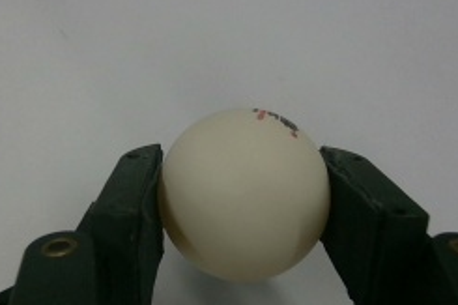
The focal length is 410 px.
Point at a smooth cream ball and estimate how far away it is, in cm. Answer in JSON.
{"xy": [243, 195], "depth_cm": 6.8}
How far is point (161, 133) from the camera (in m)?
0.148
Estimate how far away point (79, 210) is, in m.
0.134
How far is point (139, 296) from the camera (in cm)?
7.0
